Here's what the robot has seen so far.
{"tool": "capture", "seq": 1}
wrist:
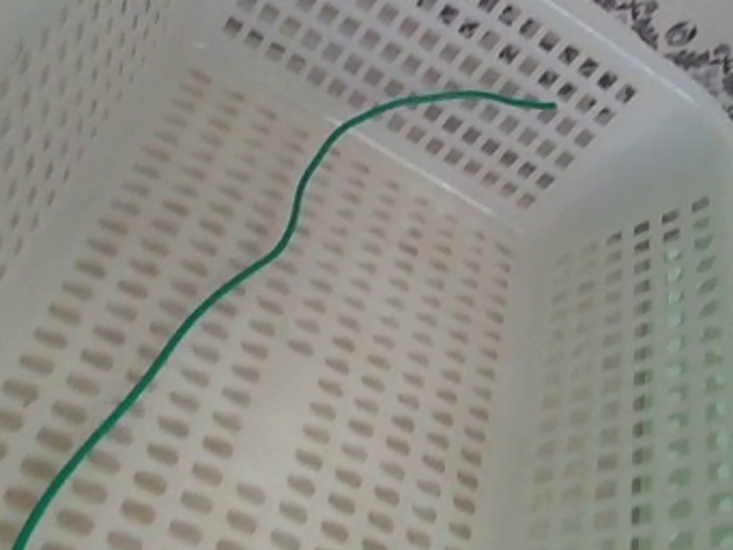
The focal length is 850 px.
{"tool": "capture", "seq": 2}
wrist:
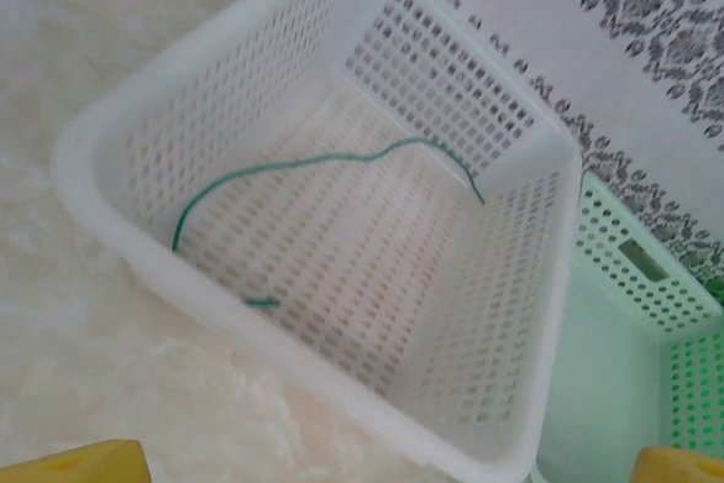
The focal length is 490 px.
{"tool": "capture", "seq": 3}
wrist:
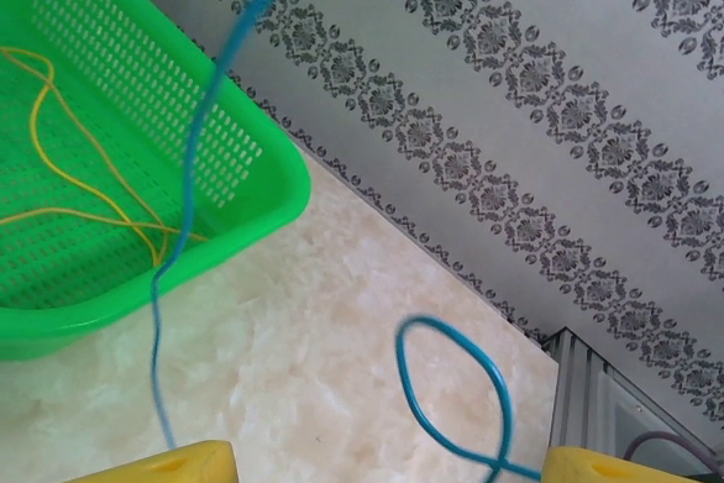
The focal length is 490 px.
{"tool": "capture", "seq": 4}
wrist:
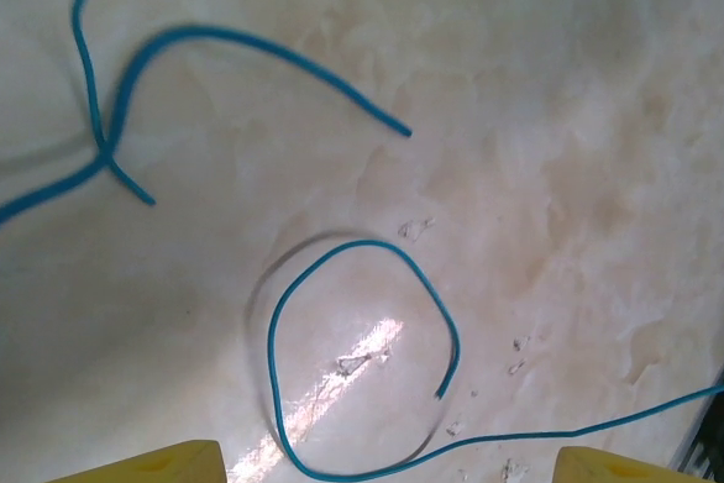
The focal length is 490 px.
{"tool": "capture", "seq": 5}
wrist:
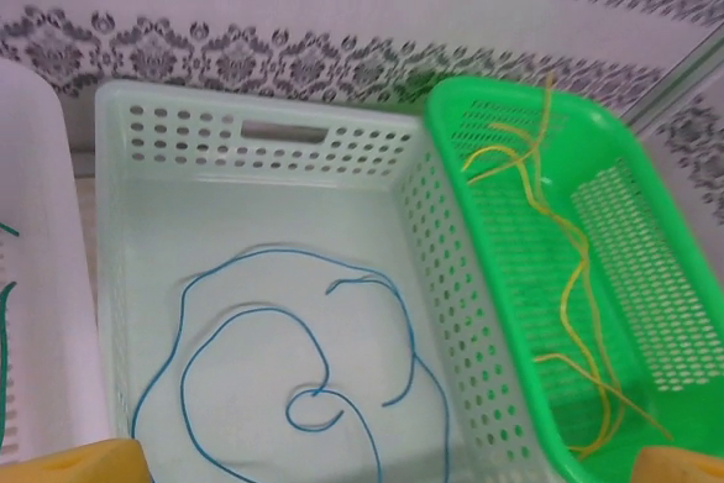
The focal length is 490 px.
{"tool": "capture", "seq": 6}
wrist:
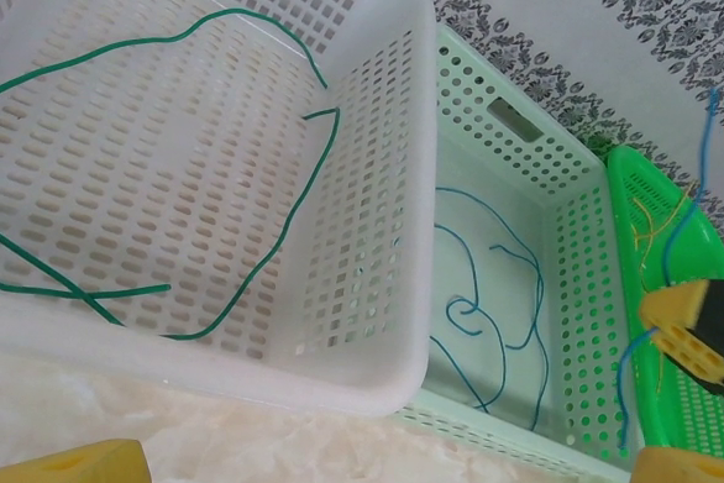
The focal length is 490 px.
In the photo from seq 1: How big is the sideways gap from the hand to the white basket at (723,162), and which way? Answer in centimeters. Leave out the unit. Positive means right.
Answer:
+13.9
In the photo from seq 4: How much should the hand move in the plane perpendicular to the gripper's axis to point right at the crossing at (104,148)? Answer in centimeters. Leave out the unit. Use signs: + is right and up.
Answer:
-7.1, +5.1
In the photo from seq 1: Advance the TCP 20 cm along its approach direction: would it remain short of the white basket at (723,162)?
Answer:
yes
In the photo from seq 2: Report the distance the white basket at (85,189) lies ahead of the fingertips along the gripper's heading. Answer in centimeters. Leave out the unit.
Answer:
10.9
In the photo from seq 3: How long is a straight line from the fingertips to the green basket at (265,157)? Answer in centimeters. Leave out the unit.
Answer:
33.3
